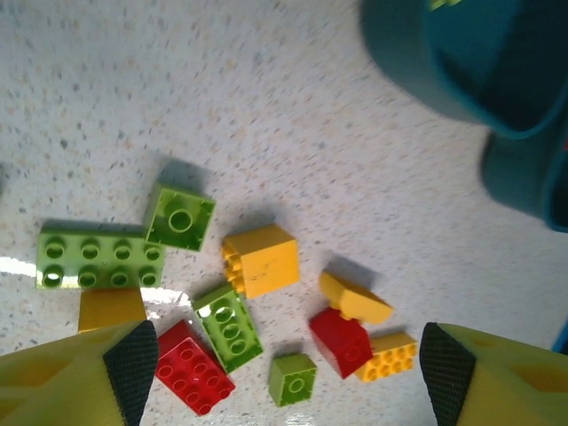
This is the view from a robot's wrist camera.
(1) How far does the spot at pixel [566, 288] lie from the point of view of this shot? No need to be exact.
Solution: approx. 521 millimetres
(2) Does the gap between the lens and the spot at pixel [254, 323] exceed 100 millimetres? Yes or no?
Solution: yes
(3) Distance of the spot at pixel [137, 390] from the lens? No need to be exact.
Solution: approx. 82 millimetres
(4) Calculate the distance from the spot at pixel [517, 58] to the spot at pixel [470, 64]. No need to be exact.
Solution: approx. 36 millimetres
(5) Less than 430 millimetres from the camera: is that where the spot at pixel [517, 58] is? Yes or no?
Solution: yes
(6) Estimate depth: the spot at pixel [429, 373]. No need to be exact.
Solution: approx. 88 millimetres
